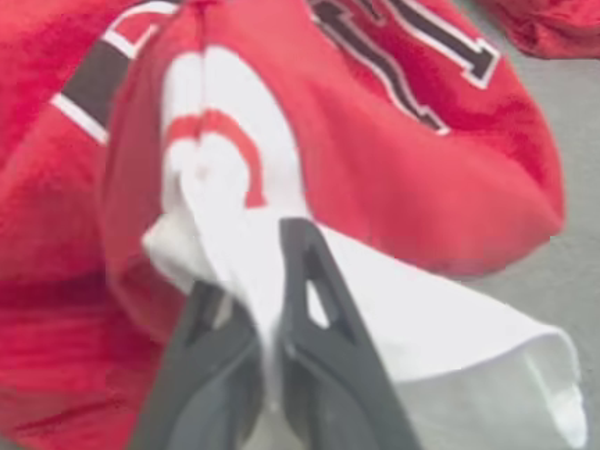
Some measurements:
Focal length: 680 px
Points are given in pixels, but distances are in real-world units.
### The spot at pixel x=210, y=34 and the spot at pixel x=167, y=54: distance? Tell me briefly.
~0.9 cm

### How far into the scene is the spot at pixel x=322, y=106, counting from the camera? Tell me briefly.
About 13.0 cm from the camera.

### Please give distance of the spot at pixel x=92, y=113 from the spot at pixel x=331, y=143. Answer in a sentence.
It comes to 5.2 cm.

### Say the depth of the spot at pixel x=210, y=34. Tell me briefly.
12.4 cm.

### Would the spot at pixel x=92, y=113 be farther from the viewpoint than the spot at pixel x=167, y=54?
Yes.

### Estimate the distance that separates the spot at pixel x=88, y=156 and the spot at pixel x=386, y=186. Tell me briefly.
Around 6.4 cm.

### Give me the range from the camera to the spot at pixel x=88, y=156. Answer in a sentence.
The depth is 14.6 cm.

